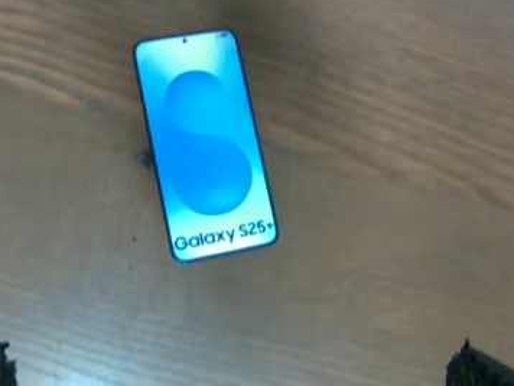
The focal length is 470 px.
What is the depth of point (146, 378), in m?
0.31
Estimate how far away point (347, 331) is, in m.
0.34
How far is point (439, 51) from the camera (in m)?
0.37
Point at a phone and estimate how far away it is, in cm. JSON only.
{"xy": [215, 193], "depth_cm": 32.2}
